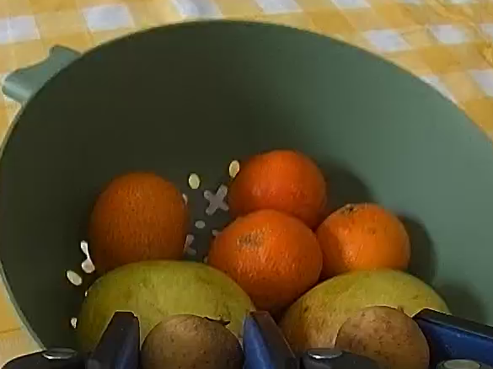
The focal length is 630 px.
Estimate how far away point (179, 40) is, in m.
0.262
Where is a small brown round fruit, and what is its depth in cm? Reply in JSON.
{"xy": [188, 355], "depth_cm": 13.6}
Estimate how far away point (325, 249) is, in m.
0.255
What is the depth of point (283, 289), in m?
0.229
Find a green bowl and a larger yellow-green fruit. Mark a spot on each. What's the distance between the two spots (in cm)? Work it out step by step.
Green bowl: at (179, 100), depth ≈ 27.5 cm
Larger yellow-green fruit: at (155, 291), depth ≈ 19.5 cm
Offset across the image ≈ 7.0 cm
Depth offset = 27.5 − 19.5 = 8.0 cm
Straight-line distance = √(offset across the image² + depth offset²) = √(7.0² + 8.0²) = 10.6 cm
